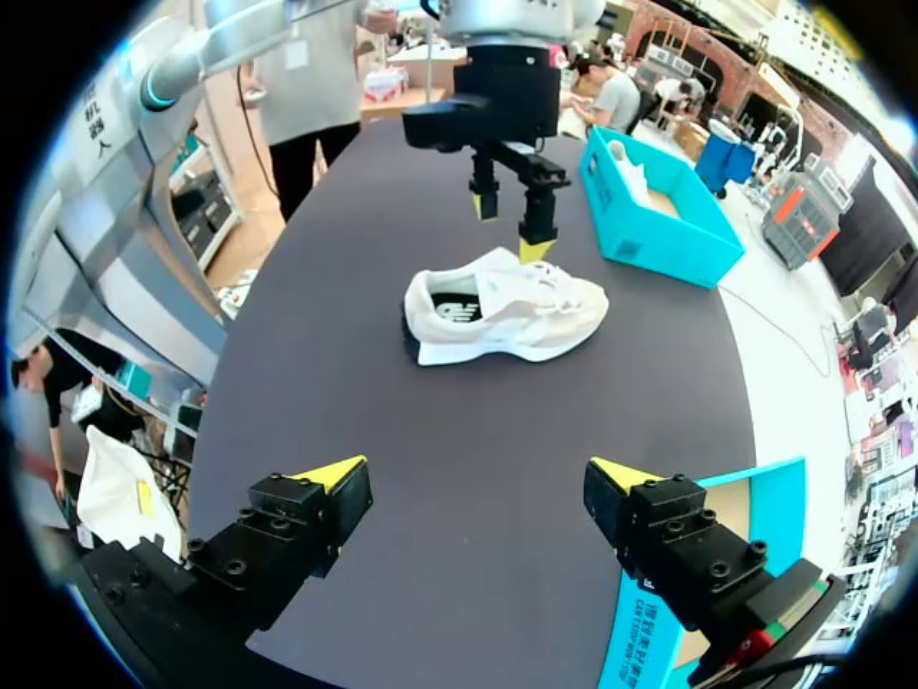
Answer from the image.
is the white sneaker seen at <531, 312> over 4 inches wide
Answer: yes
From the camera, how far is the white sneaker seen at <531, 312>? Reply in plain English.
Answer: Depth: 13.1 inches.
